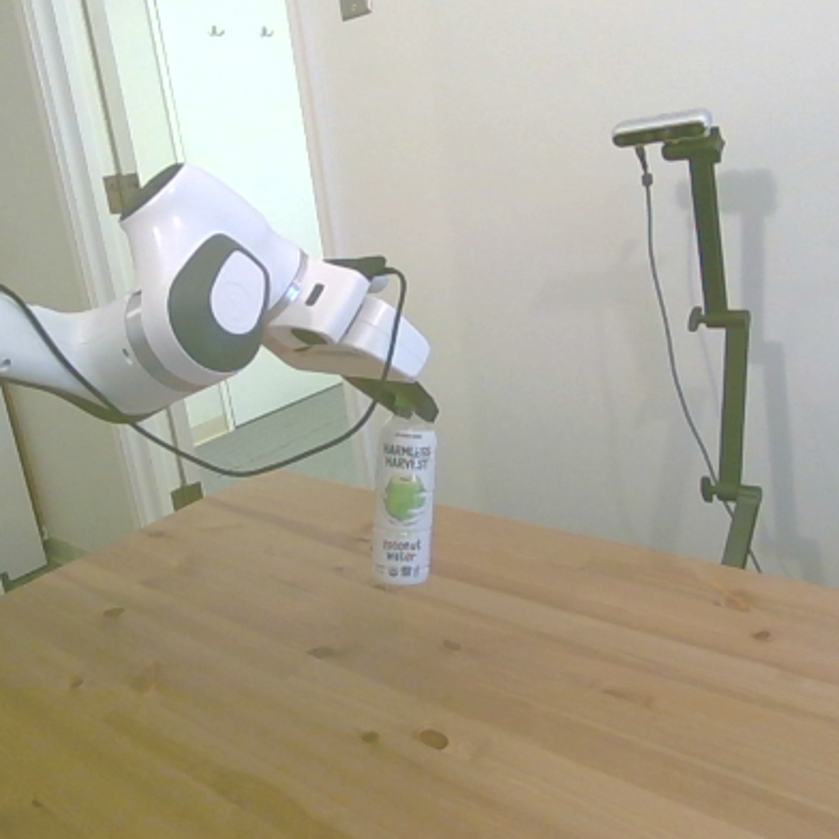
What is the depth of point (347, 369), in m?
0.78
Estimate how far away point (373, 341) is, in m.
0.70
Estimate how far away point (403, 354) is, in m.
0.71
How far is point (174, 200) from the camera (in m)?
0.64
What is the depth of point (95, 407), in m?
0.68
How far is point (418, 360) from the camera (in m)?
0.72
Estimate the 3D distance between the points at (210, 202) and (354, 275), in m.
0.13
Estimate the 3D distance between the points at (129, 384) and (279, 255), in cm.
16.0
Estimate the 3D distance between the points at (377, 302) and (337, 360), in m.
0.09
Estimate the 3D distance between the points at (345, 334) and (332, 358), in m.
0.08
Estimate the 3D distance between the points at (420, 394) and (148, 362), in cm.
28.8
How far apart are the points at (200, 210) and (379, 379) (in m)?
0.23
